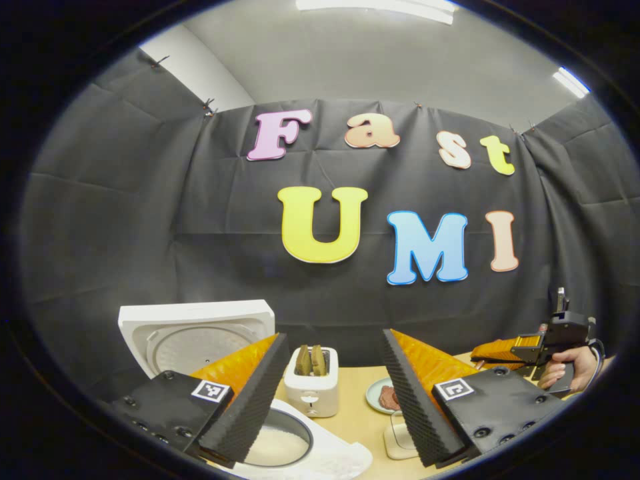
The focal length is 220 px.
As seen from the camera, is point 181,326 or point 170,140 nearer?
point 181,326

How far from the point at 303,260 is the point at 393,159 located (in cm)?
65.0

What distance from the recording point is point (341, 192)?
872 millimetres

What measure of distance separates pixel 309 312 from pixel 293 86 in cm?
276.0

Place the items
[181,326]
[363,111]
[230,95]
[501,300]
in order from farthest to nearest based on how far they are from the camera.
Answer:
1. [230,95]
2. [363,111]
3. [501,300]
4. [181,326]

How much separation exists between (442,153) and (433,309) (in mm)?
844

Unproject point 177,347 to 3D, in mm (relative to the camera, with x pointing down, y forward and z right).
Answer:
(172, 216, -206)

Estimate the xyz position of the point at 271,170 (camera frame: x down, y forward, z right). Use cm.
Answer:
(-36.1, 91.2, -22.4)

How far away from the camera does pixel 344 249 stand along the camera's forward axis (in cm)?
84.5

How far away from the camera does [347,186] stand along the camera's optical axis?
2.892 ft

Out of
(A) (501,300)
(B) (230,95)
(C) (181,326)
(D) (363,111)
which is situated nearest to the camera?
(C) (181,326)

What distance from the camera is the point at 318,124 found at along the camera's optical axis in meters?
0.933

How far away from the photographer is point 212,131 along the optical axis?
971mm

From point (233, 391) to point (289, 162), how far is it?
979 millimetres

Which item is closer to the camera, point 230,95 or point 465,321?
point 465,321

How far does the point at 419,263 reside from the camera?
2.668 feet

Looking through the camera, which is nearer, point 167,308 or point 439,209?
point 167,308

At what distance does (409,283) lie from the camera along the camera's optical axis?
2.658 ft

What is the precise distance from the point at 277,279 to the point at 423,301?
61.9 centimetres

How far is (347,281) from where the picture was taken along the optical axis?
32.72 inches

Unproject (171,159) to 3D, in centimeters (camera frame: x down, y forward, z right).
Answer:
(-45.3, 79.4, -73.9)

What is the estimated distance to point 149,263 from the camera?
676 millimetres

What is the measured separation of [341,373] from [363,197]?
0.821m
